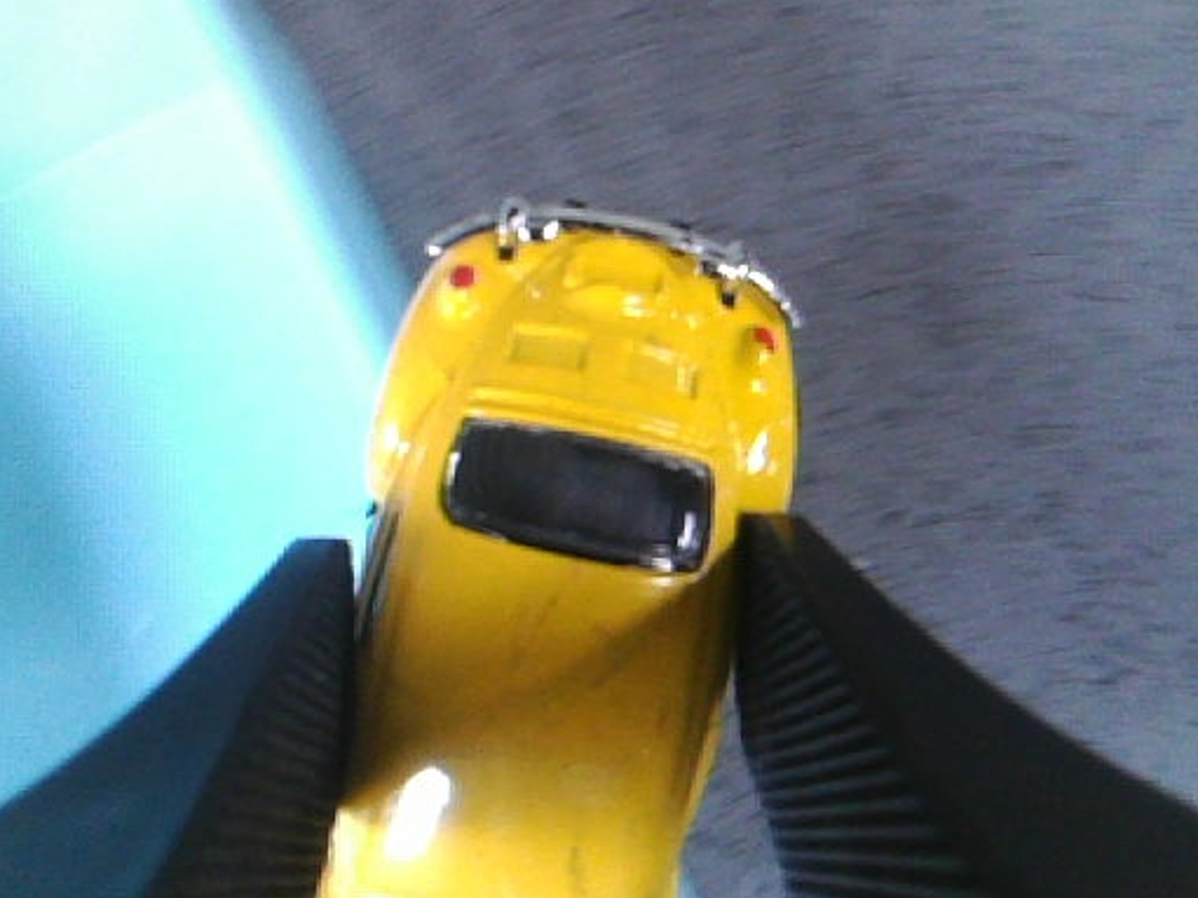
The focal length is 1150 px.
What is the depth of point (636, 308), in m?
0.12
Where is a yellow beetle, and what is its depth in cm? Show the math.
Position in the image: (584, 418)
Endpoints: (371, 554), (732, 597)
Apparent size = √((732 - 371)² + (597 - 554)²) = 364 px
Actual size ≈ 3.6 cm
Depth = focal length · actual size / apparent size = 1150 · 3.6 / 364 = 11.4 cm
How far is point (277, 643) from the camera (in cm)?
9.2
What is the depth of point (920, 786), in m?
0.07
